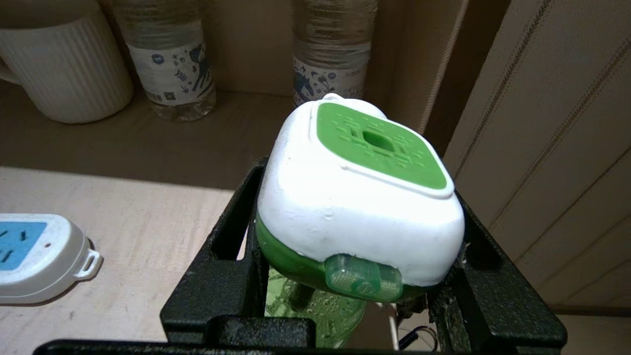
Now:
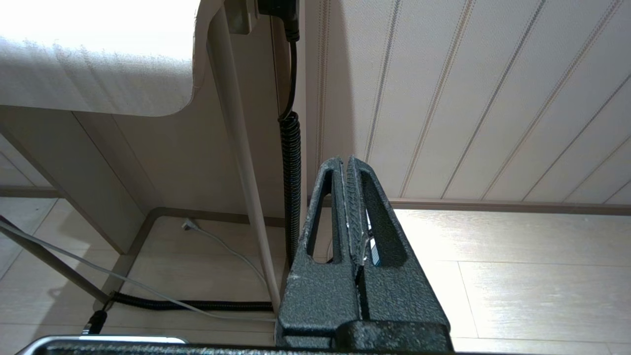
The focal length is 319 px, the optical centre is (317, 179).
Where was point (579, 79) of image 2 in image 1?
out of view
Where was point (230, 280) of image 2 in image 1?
out of view
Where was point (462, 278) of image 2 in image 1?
out of view
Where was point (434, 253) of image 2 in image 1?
out of view
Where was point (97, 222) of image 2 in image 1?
out of view
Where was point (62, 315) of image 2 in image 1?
out of view
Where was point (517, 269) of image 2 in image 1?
out of view
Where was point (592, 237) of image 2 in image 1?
out of view
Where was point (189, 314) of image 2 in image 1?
out of view
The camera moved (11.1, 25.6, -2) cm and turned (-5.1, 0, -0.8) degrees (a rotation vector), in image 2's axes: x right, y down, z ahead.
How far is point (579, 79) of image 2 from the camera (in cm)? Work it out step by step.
Same point in image 1: out of view, so can't triangulate
Estimated depth ≈ 57.6 cm
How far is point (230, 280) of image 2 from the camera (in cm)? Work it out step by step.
Same point in image 1: out of view, so can't triangulate
Estimated depth ≈ 81.1 cm
